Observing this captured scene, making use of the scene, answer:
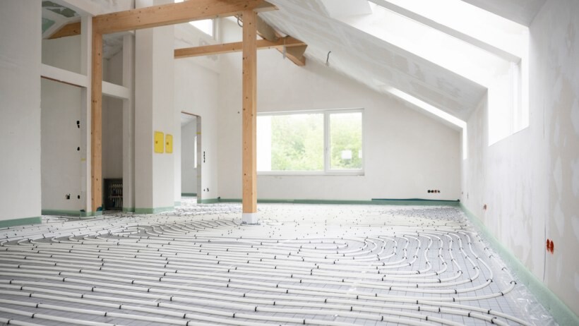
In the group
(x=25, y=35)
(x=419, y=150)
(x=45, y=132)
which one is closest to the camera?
(x=25, y=35)

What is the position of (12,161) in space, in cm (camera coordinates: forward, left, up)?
(572, 357, 1)

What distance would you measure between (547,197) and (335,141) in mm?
8452

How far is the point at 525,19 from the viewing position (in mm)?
2465

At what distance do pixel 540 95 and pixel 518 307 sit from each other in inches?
44.0

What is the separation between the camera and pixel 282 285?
9.24ft

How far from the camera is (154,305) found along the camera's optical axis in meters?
2.39

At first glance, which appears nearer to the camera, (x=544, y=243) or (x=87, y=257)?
(x=544, y=243)

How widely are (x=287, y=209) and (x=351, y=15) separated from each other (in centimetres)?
498

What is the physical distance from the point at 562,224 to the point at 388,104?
8.31 metres

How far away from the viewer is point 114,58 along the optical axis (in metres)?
8.92

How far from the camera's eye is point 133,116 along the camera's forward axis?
7.96 metres

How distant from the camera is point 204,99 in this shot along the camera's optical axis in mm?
10727

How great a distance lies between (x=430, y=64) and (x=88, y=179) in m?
5.68

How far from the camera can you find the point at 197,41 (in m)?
10.2

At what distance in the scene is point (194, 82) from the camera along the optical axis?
33.9ft

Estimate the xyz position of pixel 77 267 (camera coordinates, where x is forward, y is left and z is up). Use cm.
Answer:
(334, 159, -78)

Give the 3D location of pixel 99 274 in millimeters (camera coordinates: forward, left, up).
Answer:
(3121, 1332, -782)

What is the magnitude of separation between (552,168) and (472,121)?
4.01m

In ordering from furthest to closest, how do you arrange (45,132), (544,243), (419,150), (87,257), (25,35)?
1. (419,150)
2. (45,132)
3. (25,35)
4. (87,257)
5. (544,243)

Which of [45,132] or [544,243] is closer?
[544,243]

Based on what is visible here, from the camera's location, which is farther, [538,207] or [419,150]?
[419,150]

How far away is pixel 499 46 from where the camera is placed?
118 inches
